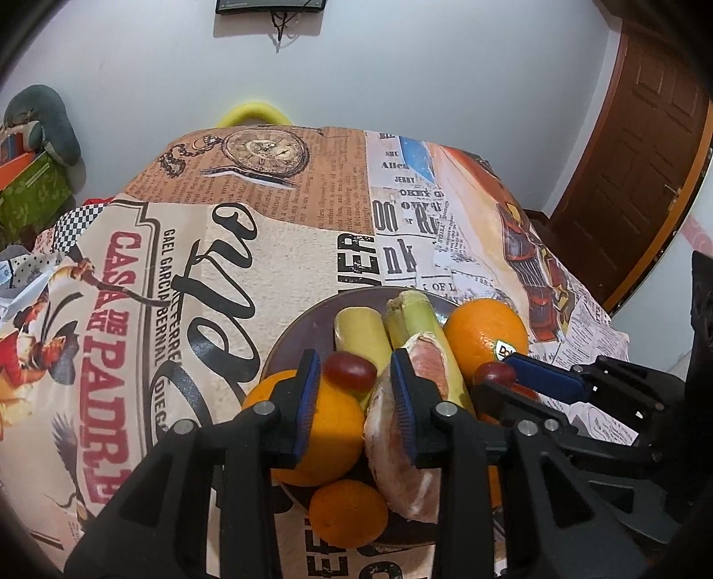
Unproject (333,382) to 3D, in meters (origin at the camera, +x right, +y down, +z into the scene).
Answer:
(-0.012, 0.047, 0.128)

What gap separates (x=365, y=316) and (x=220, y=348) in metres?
0.10

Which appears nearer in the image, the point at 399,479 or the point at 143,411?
the point at 399,479

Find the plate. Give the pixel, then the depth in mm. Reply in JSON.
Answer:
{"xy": [290, 338], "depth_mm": 181}

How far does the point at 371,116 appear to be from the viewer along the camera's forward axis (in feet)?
3.42

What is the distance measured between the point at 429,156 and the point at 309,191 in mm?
233

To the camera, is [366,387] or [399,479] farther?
[366,387]

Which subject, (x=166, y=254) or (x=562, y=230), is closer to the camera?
(x=166, y=254)

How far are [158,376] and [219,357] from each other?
52 mm

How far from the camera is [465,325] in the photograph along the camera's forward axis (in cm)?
17.0

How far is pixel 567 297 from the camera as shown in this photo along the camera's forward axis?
0.28 metres

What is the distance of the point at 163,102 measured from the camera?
2.299ft

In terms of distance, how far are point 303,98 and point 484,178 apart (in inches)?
34.45

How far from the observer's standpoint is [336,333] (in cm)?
18.2

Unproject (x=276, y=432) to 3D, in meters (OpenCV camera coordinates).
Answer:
(-0.024, 0.043, 0.071)

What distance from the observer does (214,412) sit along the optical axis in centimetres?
14.2

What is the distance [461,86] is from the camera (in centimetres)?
98.5

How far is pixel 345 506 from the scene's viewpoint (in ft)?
0.29
